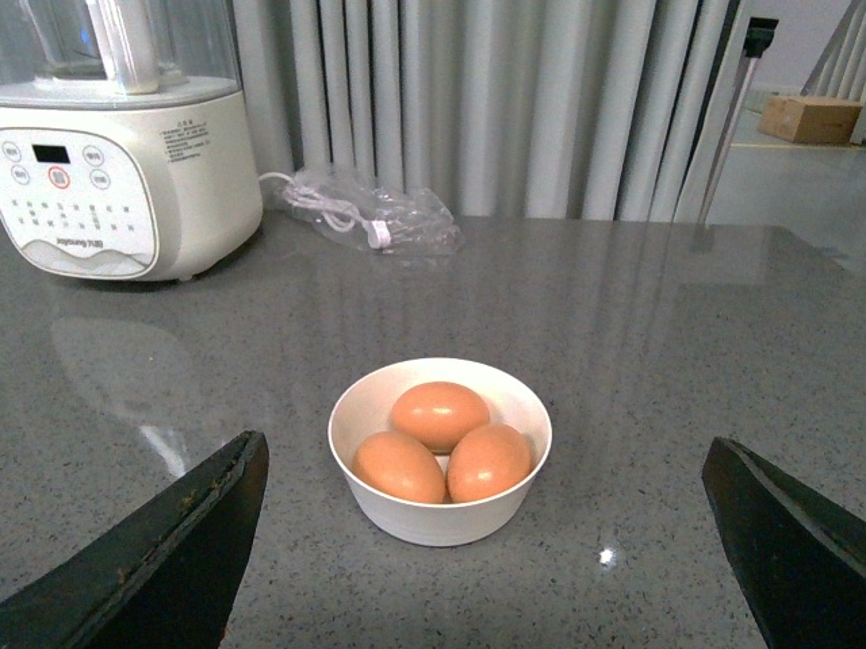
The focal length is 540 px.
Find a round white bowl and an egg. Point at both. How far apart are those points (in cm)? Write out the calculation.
Round white bowl: pixel (361, 411), depth ≈ 31.7 cm
Egg: pixel (491, 459), depth ≈ 26.6 cm
Gap in the image plane ≈ 7.3 cm
Depth gap = 31.7 − 26.6 = 5.1 cm
Total distance = √(gap in the image plane² + depth gap²) = √(7.3² + 5.1²) = 8.9 cm
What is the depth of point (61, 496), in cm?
30.3
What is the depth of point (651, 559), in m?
0.271
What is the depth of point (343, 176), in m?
0.705
